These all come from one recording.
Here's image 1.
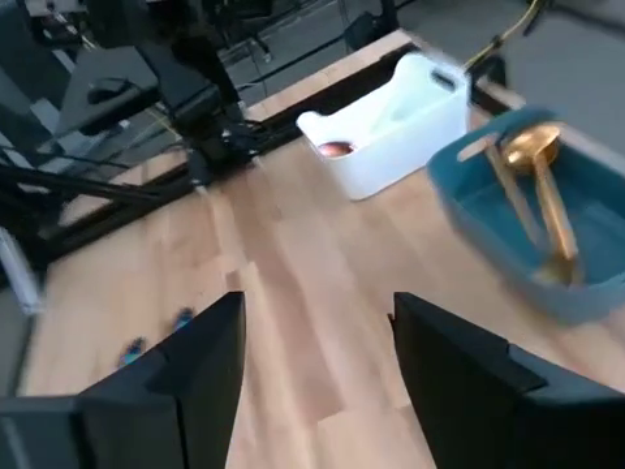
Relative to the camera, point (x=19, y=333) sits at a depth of 618mm.
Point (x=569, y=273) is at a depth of 375mm.
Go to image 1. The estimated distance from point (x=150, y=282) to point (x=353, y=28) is 2665mm.
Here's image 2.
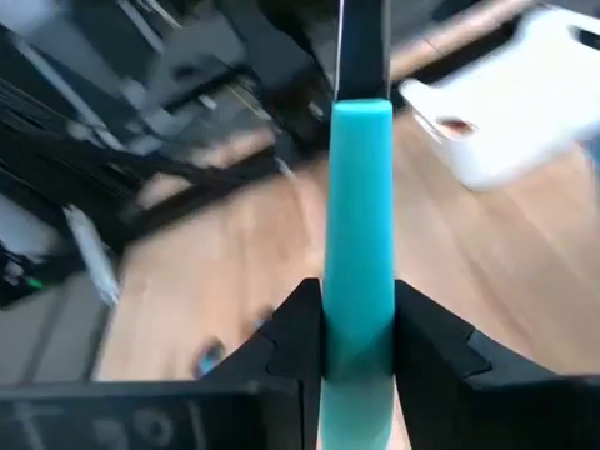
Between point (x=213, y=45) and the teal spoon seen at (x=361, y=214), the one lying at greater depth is point (x=213, y=45).
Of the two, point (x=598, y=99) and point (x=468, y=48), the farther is point (x=468, y=48).
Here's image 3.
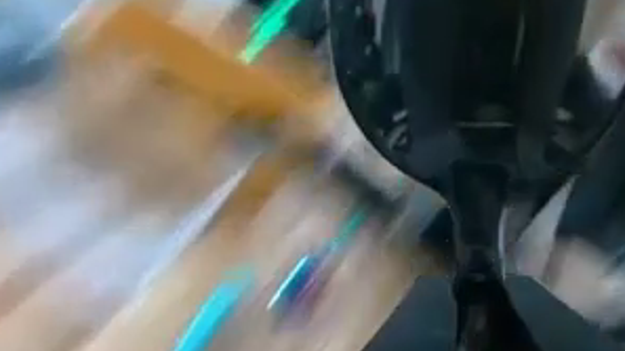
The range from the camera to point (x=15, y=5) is 529mm.
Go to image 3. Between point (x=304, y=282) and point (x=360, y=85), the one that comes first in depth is point (x=360, y=85).
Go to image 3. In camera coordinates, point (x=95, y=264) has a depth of 462mm.
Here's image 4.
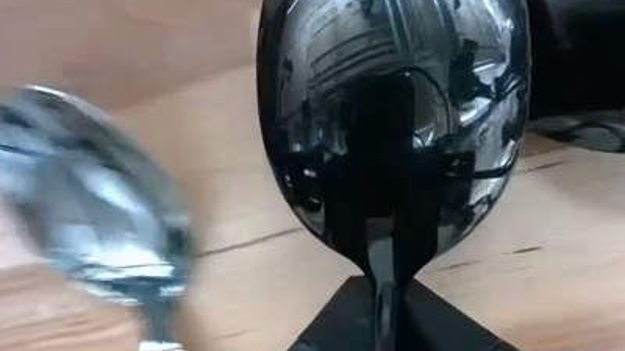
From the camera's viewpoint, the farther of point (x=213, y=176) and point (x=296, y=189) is point (x=213, y=176).
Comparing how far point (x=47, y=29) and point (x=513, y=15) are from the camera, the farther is point (x=47, y=29).
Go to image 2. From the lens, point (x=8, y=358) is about 2275mm away.
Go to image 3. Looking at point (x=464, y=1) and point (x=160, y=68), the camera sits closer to point (x=464, y=1).
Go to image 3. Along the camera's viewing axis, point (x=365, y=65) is 102mm out.
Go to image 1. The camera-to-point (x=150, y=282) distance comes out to 593mm.
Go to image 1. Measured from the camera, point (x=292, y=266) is 523mm away.
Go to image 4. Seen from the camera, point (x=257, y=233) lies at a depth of 126mm.
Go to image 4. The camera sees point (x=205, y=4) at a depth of 110mm.
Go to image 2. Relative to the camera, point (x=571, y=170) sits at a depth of 388mm.
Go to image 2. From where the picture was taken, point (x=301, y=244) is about 505mm away.
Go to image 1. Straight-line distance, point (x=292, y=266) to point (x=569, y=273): 286mm.
